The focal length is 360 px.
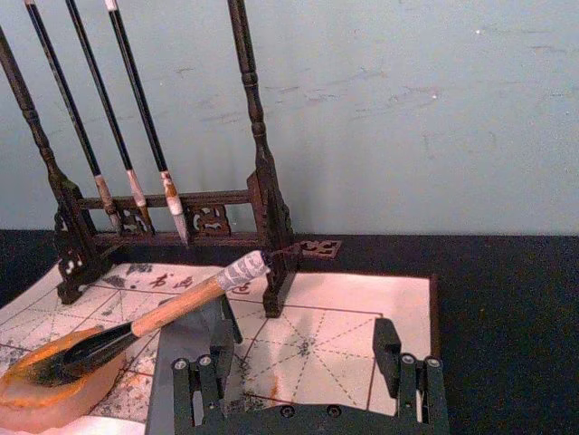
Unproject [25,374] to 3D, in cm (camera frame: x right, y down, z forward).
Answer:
(-21.6, 12.9, 29.1)

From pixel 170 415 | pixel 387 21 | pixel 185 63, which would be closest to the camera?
pixel 170 415

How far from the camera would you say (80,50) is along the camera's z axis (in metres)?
0.451

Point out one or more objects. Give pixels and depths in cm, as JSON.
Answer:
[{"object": "brush", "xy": [182, 304], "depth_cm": 23.8}]

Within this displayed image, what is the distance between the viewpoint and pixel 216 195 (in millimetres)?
345

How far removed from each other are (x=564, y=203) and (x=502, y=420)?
247 mm

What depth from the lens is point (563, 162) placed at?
0.341 m

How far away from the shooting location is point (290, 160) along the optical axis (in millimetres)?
432

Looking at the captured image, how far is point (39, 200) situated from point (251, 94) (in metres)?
0.529

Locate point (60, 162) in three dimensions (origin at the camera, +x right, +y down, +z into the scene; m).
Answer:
(-0.358, -0.087, 0.557)

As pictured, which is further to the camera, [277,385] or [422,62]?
[422,62]

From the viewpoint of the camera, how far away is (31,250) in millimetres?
574

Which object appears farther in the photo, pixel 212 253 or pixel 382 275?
pixel 212 253

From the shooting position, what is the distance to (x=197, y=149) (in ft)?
1.538

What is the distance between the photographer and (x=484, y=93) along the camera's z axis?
0.336 metres

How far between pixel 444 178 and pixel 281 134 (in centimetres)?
18.8

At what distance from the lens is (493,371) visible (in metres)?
0.245

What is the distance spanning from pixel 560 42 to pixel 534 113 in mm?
60
